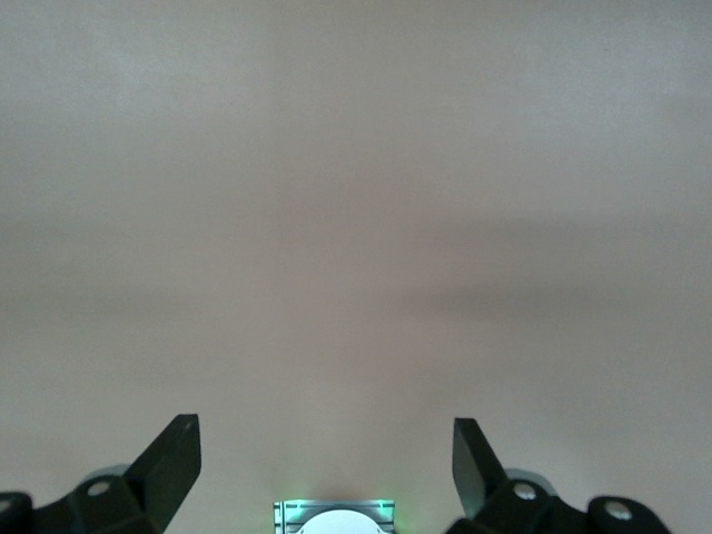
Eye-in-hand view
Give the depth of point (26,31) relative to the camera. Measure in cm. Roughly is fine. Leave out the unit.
47
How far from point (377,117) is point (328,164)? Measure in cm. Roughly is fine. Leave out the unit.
8
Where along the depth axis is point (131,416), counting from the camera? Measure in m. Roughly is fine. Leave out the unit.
0.62
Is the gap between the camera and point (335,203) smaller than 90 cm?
yes
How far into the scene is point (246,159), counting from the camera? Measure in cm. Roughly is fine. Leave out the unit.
52
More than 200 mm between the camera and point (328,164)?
yes
